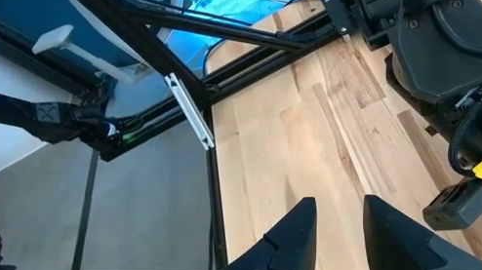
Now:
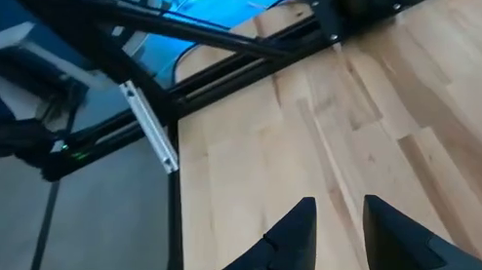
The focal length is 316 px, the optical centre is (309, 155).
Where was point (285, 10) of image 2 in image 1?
[300, 6]
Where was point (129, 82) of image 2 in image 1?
[172, 74]
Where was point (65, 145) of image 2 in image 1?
[117, 130]
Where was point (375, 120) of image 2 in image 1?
[379, 99]
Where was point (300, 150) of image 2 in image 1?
[316, 126]
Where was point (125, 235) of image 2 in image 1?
[157, 218]
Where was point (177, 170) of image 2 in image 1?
[213, 147]
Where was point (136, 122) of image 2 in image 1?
[178, 107]
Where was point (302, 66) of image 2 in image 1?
[317, 56]
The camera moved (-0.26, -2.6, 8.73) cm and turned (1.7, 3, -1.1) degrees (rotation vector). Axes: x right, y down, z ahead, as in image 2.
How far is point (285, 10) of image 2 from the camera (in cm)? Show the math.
Match in image 1: (300, 6)
Lens distortion: small
With the camera's turn undone = (300, 6) rotated by (-1.7, -3, 1.1) degrees = (286, 17)
Disparity in y = 17 − 10 = 7 px, too small to triangulate
Estimated depth ≈ 62.7 cm
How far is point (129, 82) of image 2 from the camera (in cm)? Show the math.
Match in image 1: (172, 74)
Lens distortion: small
With the camera's turn undone = (172, 74) rotated by (-1.7, -3, 1.1) degrees = (155, 79)
Disparity in x = 155 − 129 = 26 px
Pixels from centre = 155 − 309 = -154 px
Depth = (focal length × move right − pixels from centre × move ahead) / disparity = (316 × (-0.26) − (-154) × 8.73) / 26 = (-82.16 − (-1344.42)) / 26 = 1262.26 / 26 = 48.5 cm
